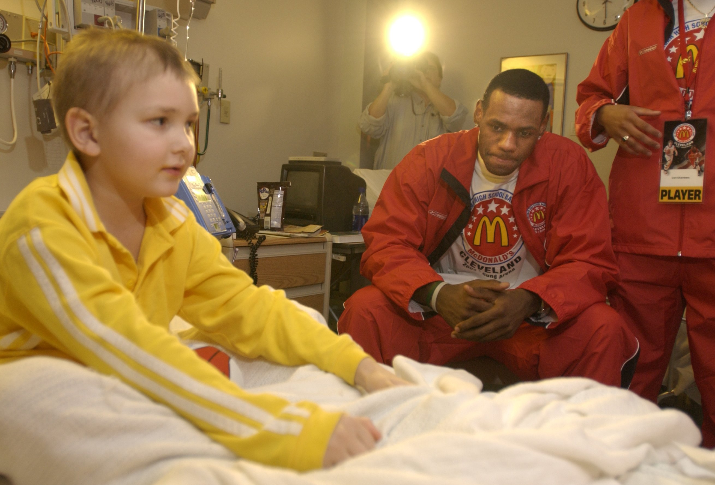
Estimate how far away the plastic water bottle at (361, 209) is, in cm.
278.1
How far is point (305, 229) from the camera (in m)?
2.381
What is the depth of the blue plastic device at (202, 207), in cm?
189.6
